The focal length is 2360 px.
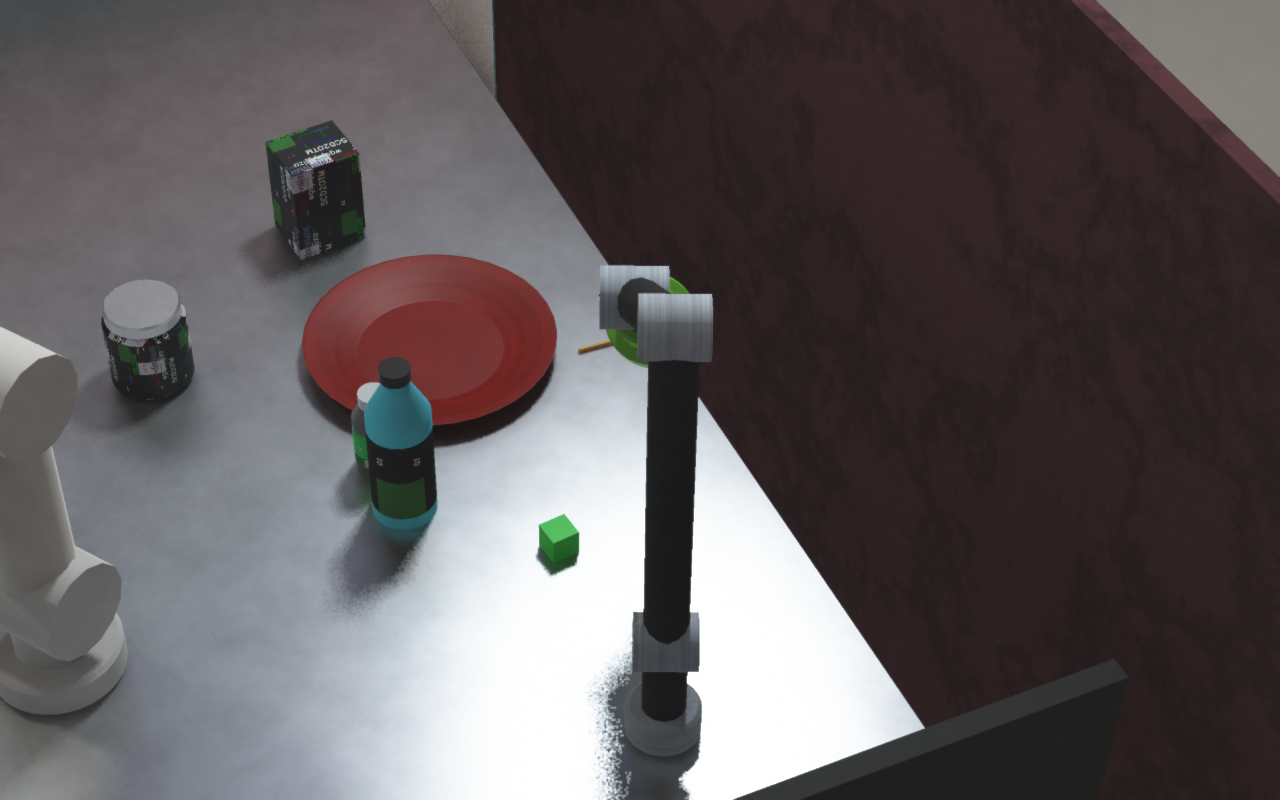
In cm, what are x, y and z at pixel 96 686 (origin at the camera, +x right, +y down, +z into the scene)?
(-48.8, 25.7, 211.6)

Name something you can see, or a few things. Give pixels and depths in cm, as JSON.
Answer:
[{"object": "plate", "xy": [437, 326], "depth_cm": 249.8}, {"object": "block", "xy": [559, 538], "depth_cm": 224.6}]

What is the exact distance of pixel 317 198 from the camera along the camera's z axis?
2.535m

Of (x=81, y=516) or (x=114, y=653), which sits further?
(x=81, y=516)

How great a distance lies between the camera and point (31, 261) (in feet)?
8.432

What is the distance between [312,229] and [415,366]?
22.1 centimetres

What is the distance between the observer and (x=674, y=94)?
9.652 feet

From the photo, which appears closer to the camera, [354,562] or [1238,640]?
[1238,640]

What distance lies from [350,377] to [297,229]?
21.2 cm

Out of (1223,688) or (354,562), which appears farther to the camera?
(354,562)

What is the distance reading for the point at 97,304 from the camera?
2.521 metres

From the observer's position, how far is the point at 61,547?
6.651 ft

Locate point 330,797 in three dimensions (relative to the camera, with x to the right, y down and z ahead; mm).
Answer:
(-270, 347, 2058)

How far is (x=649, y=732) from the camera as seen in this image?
2.074 meters

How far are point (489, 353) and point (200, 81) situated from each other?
602mm

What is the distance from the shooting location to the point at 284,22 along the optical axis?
2903 mm

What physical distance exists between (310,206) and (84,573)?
2.037ft

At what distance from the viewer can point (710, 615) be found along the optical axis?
2.216 m
